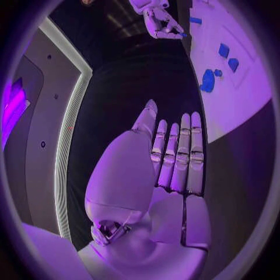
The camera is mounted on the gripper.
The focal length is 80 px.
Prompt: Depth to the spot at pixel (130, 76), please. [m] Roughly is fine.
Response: 0.81 meters

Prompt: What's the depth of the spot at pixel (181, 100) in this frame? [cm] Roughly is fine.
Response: 57 centimeters

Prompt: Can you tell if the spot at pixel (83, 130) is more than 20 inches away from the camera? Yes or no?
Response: Yes

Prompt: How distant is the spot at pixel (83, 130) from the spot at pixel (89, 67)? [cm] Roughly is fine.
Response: 117 centimeters

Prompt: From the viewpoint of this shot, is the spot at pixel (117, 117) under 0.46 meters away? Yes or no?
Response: No

